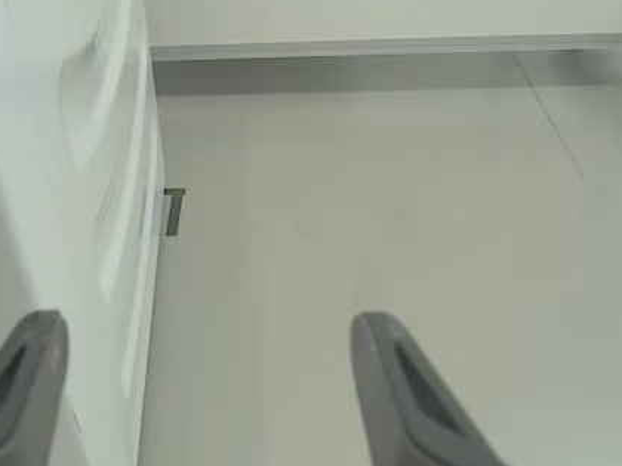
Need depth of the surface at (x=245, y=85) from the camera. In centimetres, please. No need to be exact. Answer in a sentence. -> Seen from the camera, the surface at (x=245, y=85) lies at a depth of 94 centimetres.
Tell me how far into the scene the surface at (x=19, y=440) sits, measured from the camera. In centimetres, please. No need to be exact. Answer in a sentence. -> The camera is separated from the surface at (x=19, y=440) by 8 centimetres.
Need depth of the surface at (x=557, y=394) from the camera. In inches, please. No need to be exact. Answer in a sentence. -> From the lens, the surface at (x=557, y=394) is about 23 inches away.
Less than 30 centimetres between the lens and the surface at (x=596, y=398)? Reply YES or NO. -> NO
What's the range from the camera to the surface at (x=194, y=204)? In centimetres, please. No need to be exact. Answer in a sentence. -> Looking through the camera, the surface at (x=194, y=204) is about 74 centimetres away.
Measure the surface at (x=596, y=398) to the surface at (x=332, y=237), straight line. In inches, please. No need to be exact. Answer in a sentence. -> The 3D distance between the surface at (x=596, y=398) and the surface at (x=332, y=237) comes to 10 inches.
